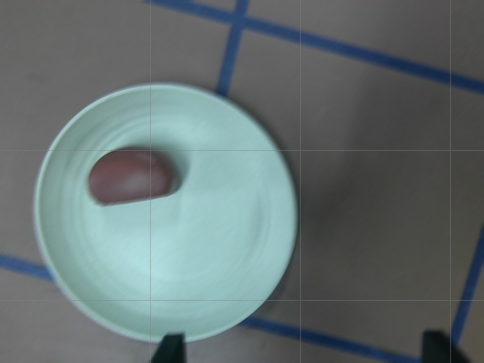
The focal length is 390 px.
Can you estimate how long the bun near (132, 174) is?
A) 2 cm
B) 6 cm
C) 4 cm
B)

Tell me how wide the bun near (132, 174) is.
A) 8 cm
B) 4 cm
B)

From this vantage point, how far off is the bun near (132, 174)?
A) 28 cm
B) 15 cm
A)

